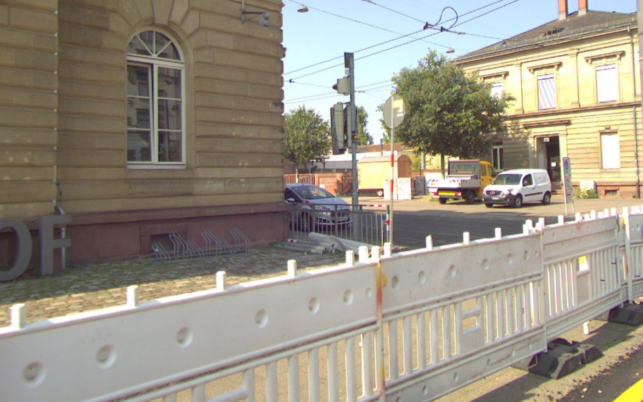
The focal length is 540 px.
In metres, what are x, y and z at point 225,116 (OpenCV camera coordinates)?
(-2.06, -1.74, 11.36)

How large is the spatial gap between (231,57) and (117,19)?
257 cm

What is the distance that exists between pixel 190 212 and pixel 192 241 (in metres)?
0.63

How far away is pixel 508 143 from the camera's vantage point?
127 feet

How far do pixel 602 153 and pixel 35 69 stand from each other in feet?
108

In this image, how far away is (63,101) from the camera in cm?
908

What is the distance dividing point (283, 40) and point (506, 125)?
24373 millimetres

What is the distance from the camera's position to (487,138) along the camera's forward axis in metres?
35.5

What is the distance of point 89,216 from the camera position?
936 centimetres

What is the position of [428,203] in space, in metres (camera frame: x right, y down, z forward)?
(6.04, 0.08, 31.22)

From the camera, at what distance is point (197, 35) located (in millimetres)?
10881

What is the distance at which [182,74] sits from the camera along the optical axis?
1102cm

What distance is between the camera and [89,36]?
30.7ft

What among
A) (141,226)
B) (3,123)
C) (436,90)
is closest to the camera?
(3,123)

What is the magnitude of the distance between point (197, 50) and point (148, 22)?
3.70 feet

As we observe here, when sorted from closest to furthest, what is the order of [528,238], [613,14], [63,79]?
[63,79] < [528,238] < [613,14]

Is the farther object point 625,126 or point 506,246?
point 625,126

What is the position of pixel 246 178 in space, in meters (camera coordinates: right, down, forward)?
(-1.64, -0.47, 11.79)

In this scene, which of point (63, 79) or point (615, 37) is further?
point (615, 37)

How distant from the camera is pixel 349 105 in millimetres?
14012

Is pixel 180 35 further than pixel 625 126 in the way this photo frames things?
No

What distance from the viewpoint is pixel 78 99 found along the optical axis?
9.26 meters

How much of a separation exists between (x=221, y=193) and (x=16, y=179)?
4138 mm
